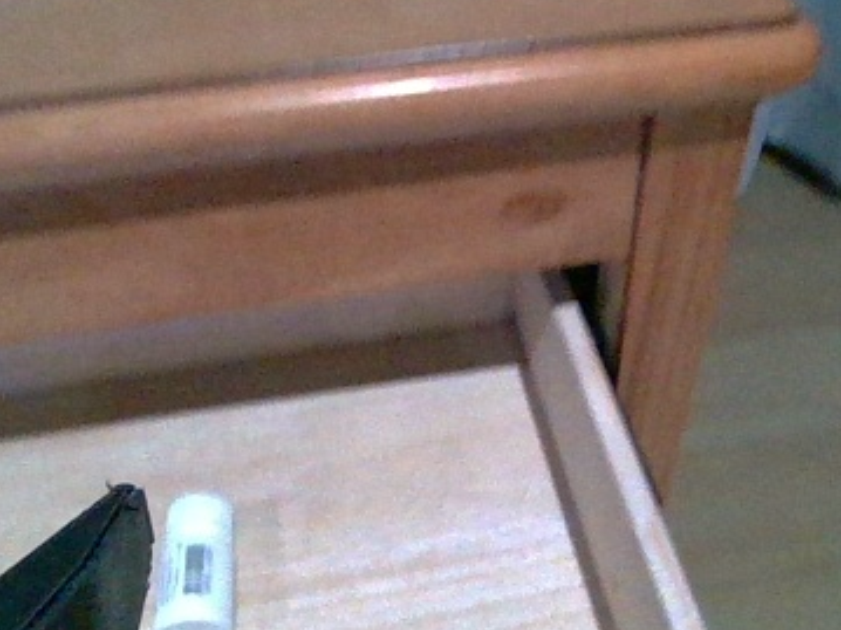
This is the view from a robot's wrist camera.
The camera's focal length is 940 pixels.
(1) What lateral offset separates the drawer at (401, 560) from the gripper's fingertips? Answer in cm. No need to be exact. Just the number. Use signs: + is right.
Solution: -3
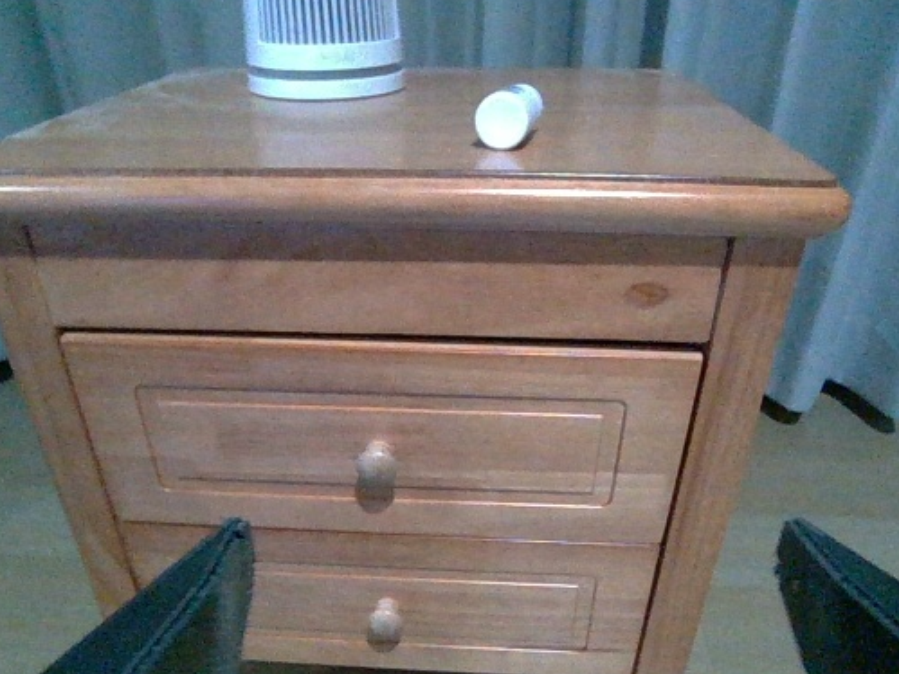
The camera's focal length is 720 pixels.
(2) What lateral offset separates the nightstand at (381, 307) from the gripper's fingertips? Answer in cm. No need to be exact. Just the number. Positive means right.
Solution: -5
